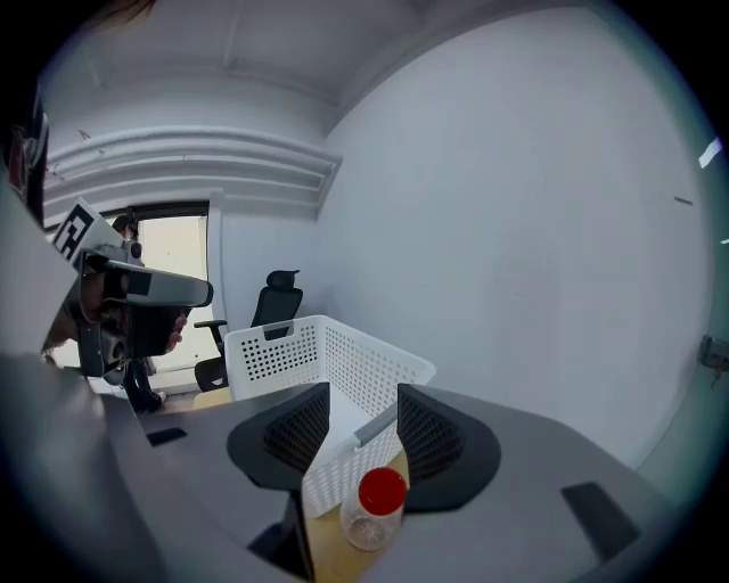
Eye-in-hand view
What's the range from the camera to the surface at 275,311?
=> It's 124.7 cm away.
Straight-line distance, the surface at 359,216 to the surface at 237,159?
=> It comes to 121.7 cm.
camera distance: the surface at 334,248 less than the surface at 505,400?
=> No.
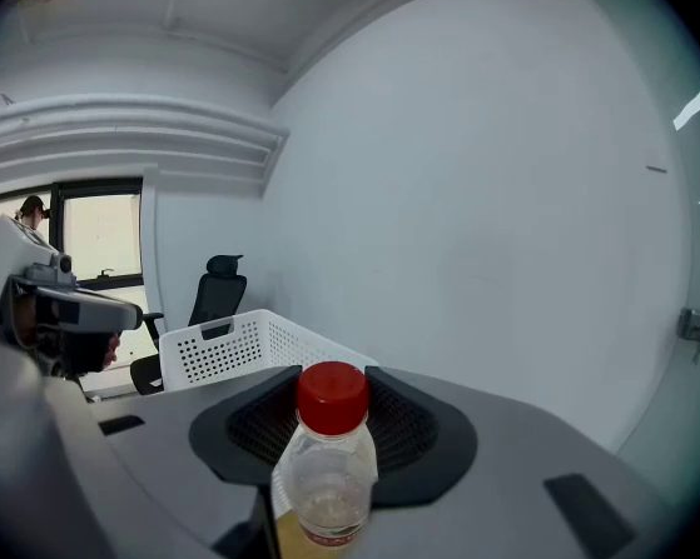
What's the range from the camera to the basket at 251,339?
=> It's 43.5 cm away.
Straight-line distance, the basket at 251,339 to the surface at 302,236?
=> It comes to 87.5 cm.
camera distance: the surface at 388,342 less than the surface at 425,258?
=> No.
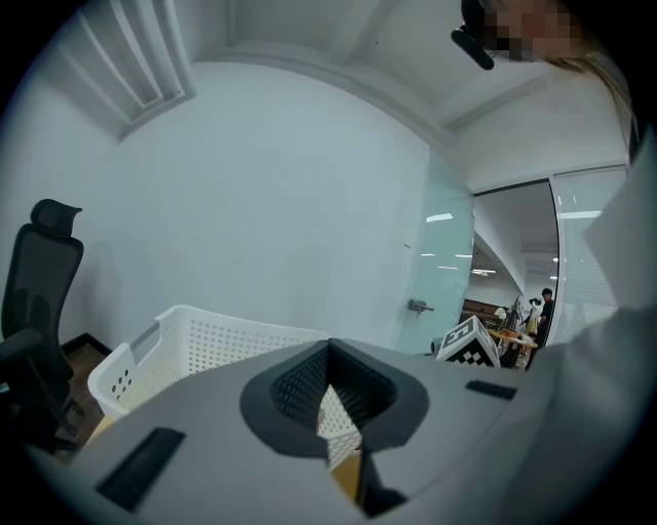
What's the range from the camera to the basket at 206,345?
=> It's 26.8 cm away.
Straight-line distance, the surface at 208,366 to the basket at 206,345?
=> It comes to 6.0 cm.
camera distance: the surface at 303,162 less than the surface at 446,231?
=> Yes.
